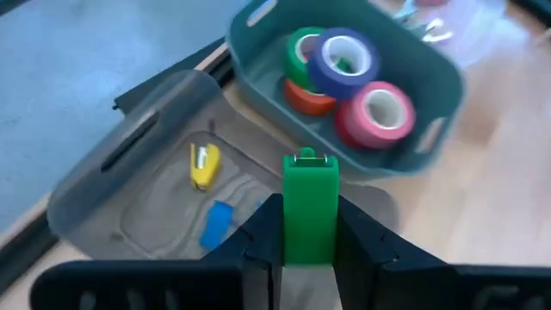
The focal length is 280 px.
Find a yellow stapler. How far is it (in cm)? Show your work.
Position in the image: (204, 165)
Endpoints: (205, 145), (205, 189)
Span in pixels = 189 - 145 = 44 px
Real span ~ 4.0 cm
Distance from the camera = focal length * real span / span in pixels = 280 * 4.0 / 44 = 25.5 cm
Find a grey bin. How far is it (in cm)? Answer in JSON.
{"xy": [129, 164], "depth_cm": 23.7}
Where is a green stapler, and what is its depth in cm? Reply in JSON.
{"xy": [311, 194], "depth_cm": 8.8}
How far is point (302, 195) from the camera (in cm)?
8.8
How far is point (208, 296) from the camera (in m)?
0.037
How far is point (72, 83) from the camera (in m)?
1.071
